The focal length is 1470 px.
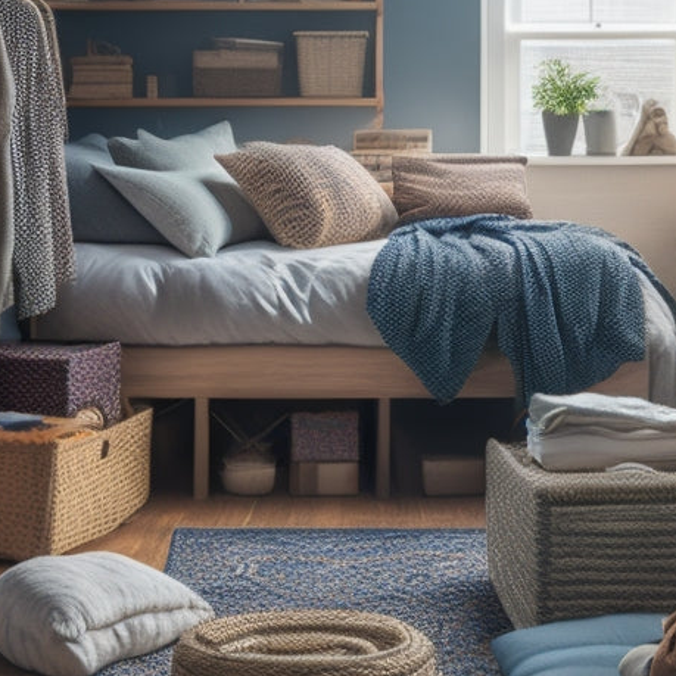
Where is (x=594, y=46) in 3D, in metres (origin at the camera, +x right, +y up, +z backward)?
(1.15, 1.30, -6.49)

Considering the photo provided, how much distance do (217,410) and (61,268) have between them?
76 cm

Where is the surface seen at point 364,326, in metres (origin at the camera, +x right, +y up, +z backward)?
(0.08, 0.03, -4.21)

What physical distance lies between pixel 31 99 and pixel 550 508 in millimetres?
1896

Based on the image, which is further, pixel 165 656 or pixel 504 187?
pixel 504 187

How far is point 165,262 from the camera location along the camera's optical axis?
4.33 m

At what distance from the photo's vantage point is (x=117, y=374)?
164 inches

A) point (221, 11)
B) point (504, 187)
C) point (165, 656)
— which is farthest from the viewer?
point (221, 11)

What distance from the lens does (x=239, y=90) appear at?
625 centimetres

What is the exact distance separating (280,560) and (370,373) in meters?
0.84

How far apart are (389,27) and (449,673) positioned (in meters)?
4.18

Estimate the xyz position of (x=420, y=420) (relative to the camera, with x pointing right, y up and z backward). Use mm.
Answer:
(265, -265, -4705)

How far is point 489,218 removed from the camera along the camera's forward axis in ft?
15.5

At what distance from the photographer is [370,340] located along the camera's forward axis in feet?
13.9

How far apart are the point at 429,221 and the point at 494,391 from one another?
0.77 meters

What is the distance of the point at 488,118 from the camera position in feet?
21.2

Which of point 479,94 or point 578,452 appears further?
point 479,94

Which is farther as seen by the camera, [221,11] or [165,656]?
[221,11]

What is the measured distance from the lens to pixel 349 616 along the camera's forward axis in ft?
8.99

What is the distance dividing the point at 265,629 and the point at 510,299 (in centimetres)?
169

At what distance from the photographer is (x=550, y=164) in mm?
6243

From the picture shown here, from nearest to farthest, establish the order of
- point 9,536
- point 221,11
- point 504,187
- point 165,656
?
point 165,656 → point 9,536 → point 504,187 → point 221,11

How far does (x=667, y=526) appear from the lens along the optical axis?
2.75 metres
